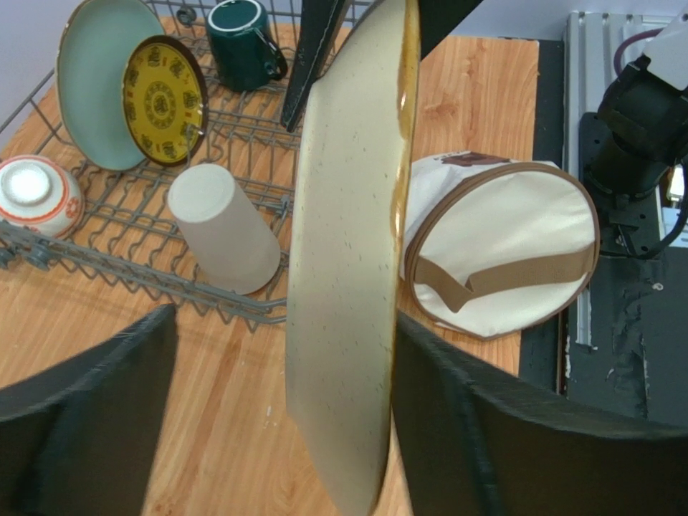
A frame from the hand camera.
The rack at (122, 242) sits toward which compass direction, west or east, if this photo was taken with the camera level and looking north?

West

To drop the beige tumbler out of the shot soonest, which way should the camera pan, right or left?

Right

